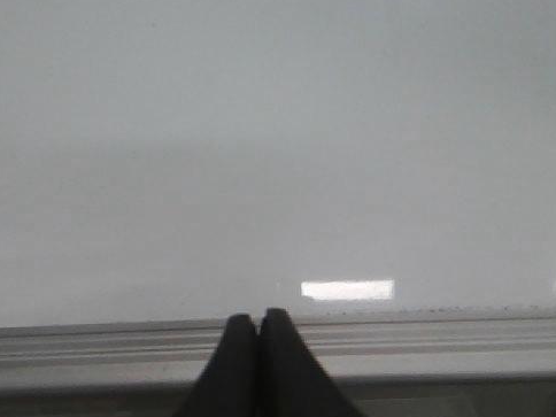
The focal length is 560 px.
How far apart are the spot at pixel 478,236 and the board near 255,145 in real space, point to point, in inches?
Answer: 3.1
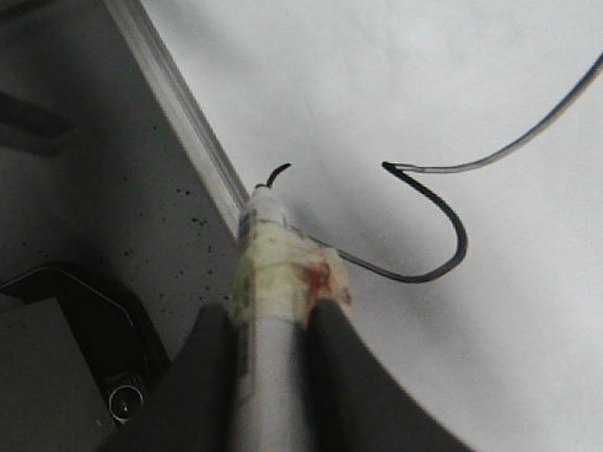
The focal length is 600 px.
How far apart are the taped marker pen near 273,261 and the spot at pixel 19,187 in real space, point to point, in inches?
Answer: 46.7
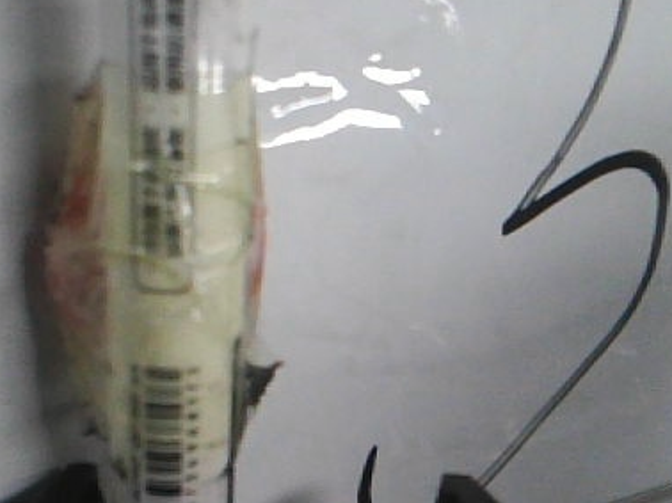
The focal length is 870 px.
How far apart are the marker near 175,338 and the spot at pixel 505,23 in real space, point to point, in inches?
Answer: 3.1
